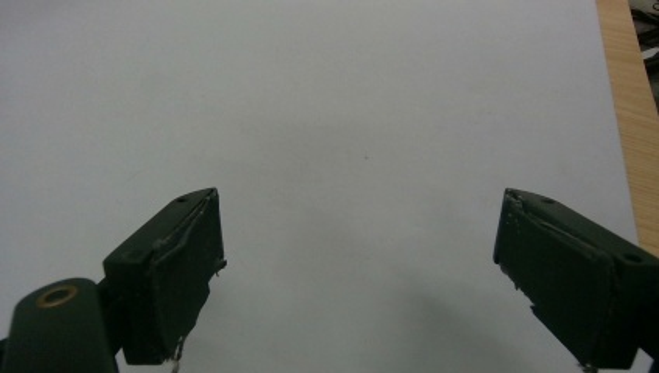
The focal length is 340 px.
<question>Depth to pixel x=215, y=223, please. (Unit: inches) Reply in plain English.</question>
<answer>In this image, the depth of pixel x=215, y=223 is roughly 3.5 in.</answer>
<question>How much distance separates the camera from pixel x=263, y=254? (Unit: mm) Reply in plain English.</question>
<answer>In camera coordinates, pixel x=263, y=254 has a depth of 131 mm.</answer>
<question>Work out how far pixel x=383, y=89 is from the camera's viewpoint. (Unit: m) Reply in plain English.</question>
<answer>Measured from the camera, pixel x=383, y=89 is 0.180 m away.</answer>
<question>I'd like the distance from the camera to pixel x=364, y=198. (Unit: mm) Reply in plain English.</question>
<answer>The distance from the camera to pixel x=364, y=198 is 145 mm.</answer>
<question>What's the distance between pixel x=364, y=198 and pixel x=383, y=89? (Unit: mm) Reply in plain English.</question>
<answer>The straight-line distance between pixel x=364, y=198 and pixel x=383, y=89 is 68 mm.</answer>
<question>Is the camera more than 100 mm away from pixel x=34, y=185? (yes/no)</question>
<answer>Yes.</answer>
